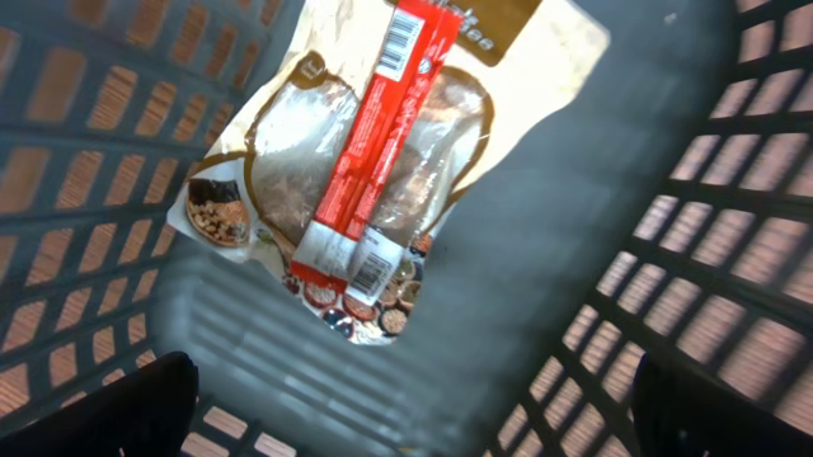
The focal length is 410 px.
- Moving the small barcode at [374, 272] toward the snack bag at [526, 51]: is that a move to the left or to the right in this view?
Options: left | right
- right
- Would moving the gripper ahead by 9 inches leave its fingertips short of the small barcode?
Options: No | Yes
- No
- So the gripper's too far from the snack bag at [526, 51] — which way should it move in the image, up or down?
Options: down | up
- up
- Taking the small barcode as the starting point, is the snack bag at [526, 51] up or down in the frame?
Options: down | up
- up
